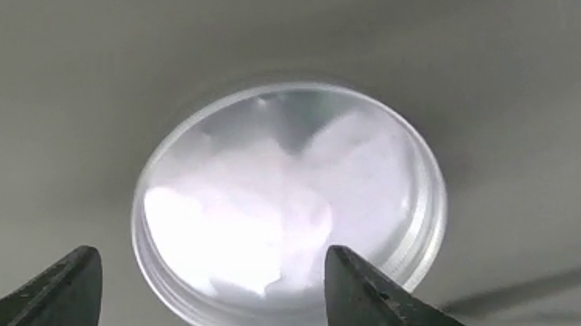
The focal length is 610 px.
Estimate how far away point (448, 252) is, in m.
0.189
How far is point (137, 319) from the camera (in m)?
0.198
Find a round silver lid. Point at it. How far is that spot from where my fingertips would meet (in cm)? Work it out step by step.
Where the fingertips would meet: pixel (211, 261), depth ~ 14.9 cm
Round silver lid: pixel (280, 173), depth ~ 17.2 cm
Ahead = object depth - fingertip depth = 17.2 - 14.9 = 2.3 cm
Right of the fingertips ~ 1.9 cm
Down from the fingertips ~ -2.2 cm
Total distance = sqrt(ahead**2 + right**2 + down**2) = sqrt(2.3**2 + 1.9**2 + (-2.2)**2) = 3.7 cm
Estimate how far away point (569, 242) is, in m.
0.189
